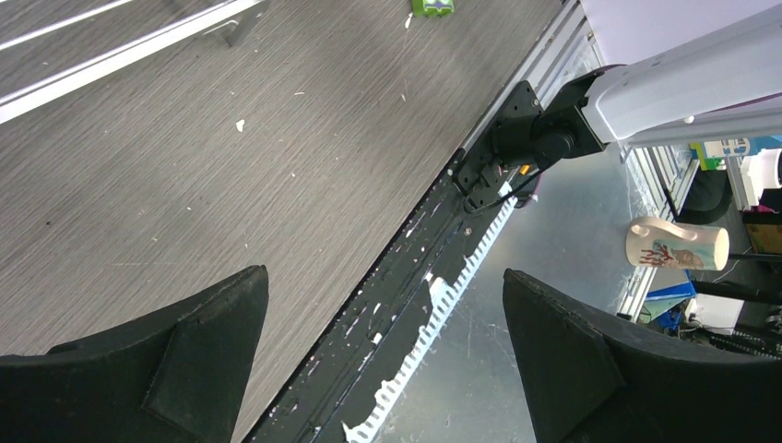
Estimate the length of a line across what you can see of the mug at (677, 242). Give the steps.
Actual size ≈ 8.1 cm
Opposite edges: (675, 267), (679, 223)
Apparent size = √((679 - 675)² + (267 - 223)²) = 44 px
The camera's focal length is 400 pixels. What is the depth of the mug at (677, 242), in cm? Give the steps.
Depth = focal length · actual size / apparent size = 400 · 8.1 / 44 = 73.6 cm
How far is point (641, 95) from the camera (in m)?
0.361
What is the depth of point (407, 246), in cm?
46.0
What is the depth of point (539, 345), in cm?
11.0
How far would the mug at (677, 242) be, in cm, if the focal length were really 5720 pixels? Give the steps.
Depth = focal length · actual size / apparent size = 5720 · 8.1 / 44 = 1053.0 cm
